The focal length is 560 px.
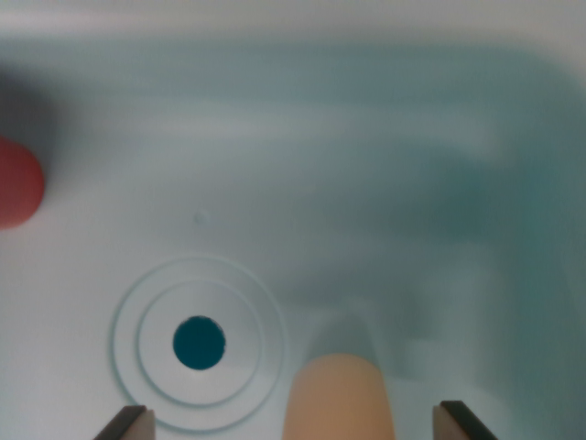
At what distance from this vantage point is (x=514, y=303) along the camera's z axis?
173 millimetres

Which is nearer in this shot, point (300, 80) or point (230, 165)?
point (300, 80)

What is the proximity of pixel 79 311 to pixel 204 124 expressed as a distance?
0.250 feet

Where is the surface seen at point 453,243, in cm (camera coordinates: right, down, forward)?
(5.1, 0.6, 18.4)

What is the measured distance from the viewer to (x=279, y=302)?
0.19 metres

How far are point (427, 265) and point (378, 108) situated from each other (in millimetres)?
53

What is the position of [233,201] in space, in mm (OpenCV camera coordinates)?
(-21, -8, 187)

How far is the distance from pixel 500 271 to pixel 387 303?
0.04m

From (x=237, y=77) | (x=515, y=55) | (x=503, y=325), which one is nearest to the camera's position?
(x=515, y=55)

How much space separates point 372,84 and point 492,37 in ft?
0.12

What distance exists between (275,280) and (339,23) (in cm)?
9.1

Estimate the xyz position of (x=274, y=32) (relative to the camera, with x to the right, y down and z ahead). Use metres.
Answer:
(-0.005, -0.043, 0.126)

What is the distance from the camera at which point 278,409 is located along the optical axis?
18.7 centimetres

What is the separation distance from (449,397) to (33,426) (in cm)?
14.1

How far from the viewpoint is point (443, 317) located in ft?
0.61

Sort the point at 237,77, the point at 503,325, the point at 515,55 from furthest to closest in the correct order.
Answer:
the point at 503,325 → the point at 237,77 → the point at 515,55

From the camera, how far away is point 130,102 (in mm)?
183

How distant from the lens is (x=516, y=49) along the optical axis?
0.12 metres

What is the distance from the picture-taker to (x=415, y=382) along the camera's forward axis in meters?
0.19

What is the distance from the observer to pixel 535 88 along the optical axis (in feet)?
0.45

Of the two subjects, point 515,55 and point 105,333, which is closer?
point 515,55

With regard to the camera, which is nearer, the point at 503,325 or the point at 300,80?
the point at 300,80

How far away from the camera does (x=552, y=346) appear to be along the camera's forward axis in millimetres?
147
